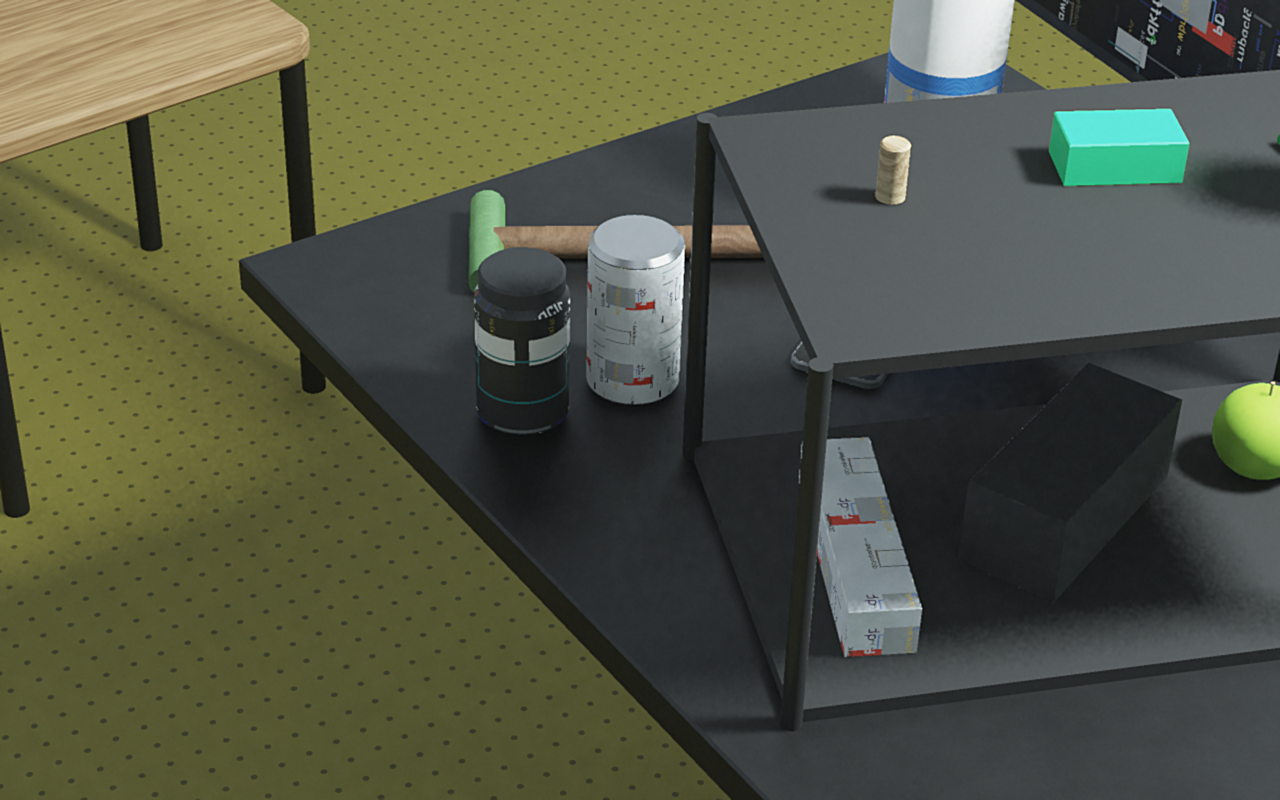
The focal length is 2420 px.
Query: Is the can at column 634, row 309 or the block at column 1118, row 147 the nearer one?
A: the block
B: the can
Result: A: the block
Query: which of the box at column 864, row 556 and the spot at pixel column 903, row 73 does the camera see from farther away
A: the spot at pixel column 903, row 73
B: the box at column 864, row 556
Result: A: the spot at pixel column 903, row 73
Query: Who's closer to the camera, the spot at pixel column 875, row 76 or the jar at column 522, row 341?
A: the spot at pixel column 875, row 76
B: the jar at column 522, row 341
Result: B: the jar at column 522, row 341
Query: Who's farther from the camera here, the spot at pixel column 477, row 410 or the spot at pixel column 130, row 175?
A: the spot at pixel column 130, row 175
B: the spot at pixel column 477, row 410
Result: A: the spot at pixel column 130, row 175
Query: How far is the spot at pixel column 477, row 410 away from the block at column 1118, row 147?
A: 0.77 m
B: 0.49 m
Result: B: 0.49 m
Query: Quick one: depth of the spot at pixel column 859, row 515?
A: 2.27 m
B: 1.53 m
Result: B: 1.53 m
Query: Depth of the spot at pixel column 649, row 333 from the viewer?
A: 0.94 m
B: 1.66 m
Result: B: 1.66 m
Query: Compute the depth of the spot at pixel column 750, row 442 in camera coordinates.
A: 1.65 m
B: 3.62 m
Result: A: 1.65 m
